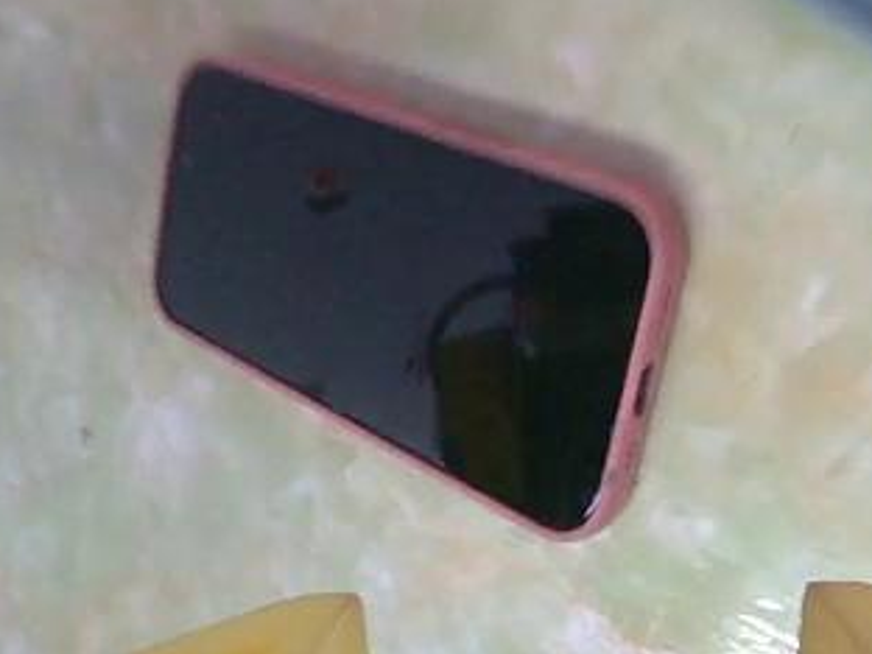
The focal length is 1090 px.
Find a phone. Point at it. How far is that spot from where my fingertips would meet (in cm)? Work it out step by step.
Where the fingertips would meet: pixel (584, 640), depth ~ 9.3 cm
Phone: pixel (459, 289), depth ~ 22.9 cm
Ahead = object depth - fingertip depth = 22.9 - 9.3 = 13.6 cm
Right of the fingertips ~ -2.4 cm
Down from the fingertips ~ -2.1 cm
Distance = sqrt(ahead**2 + right**2 + down**2) = sqrt(13.6**2 + (-2.4)**2 + (-2.1)**2) = 14.0 cm
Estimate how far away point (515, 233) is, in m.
0.220
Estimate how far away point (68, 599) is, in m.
0.344
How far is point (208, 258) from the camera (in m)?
0.278
